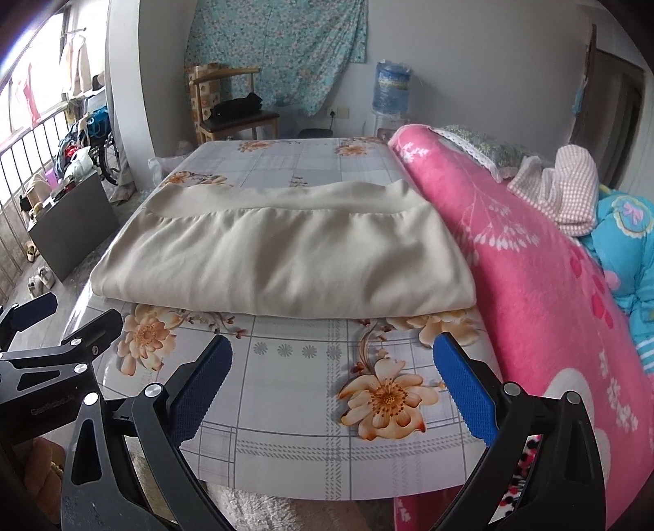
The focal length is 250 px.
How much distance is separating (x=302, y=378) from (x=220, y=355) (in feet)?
0.48

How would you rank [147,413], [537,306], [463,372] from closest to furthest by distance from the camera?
[147,413], [463,372], [537,306]

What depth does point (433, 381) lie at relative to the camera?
0.22 meters

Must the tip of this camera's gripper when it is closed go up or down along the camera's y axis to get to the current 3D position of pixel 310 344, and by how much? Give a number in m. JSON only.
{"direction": "down", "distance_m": 0.042}

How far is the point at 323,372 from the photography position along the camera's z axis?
0.750 feet

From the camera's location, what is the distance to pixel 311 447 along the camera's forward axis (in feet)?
0.58

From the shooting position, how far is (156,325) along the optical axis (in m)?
0.24

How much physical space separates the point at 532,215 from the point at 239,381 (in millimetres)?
605

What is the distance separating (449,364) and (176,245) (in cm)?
33.6

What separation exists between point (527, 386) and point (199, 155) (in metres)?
0.85

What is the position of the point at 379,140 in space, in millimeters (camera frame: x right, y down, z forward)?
(136, -386, 682)

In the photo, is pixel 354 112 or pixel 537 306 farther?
pixel 354 112

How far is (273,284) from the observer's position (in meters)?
0.25

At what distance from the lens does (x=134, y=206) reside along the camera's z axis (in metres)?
1.28

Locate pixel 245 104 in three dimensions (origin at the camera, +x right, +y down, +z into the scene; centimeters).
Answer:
(-50.8, -93.4, 115.0)

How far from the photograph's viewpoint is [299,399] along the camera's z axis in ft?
0.69

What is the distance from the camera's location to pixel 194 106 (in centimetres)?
133.9

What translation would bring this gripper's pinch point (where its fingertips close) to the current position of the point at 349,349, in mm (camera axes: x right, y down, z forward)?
(15, 46, 118)

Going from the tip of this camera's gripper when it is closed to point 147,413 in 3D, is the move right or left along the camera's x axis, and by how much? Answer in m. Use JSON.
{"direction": "left", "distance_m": 0.057}

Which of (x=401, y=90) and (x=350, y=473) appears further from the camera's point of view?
(x=401, y=90)

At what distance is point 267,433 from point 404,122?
1871 mm

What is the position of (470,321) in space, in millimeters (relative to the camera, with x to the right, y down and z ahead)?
(155, 60, 251)

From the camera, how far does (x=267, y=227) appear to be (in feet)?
0.97

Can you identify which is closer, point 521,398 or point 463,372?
point 521,398

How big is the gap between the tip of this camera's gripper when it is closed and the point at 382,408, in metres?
0.13

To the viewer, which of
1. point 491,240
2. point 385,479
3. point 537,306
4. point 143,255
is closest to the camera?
point 385,479

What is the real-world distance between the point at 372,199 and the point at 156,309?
0.35m
